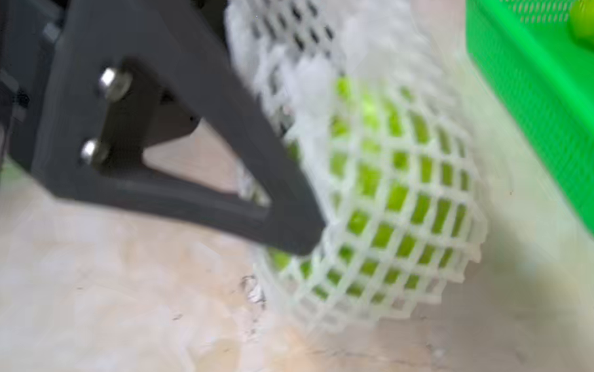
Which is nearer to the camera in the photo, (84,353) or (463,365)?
(463,365)

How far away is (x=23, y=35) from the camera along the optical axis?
13.1 cm

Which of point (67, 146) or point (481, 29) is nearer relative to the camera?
point (67, 146)

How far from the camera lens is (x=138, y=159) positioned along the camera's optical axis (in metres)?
0.14

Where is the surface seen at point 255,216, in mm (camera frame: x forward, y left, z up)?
(128, 10, -8)

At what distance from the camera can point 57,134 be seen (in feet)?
0.43

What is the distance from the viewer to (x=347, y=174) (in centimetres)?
11.4

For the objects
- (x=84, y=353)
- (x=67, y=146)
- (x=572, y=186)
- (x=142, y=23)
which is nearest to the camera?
(x=142, y=23)

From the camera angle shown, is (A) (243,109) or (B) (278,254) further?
(B) (278,254)

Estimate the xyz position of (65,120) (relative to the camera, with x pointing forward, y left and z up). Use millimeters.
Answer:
(130, 60, 16)

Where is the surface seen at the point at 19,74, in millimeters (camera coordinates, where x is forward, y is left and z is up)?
(136, 73, 27)

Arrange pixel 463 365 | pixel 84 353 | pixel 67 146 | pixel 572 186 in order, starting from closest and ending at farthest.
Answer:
pixel 67 146, pixel 463 365, pixel 84 353, pixel 572 186

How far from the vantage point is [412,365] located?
24.1 centimetres

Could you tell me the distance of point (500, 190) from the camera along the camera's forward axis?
1.089ft

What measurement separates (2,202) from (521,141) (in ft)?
1.36

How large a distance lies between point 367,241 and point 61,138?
8.7 centimetres

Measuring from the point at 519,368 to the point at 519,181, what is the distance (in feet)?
0.51

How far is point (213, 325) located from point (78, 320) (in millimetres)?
79

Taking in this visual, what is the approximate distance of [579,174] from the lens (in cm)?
28.1

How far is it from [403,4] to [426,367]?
189 millimetres

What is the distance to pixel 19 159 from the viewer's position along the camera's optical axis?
14.3cm

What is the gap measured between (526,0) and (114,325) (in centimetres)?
50.6

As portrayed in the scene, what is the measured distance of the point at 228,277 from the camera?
0.30 meters
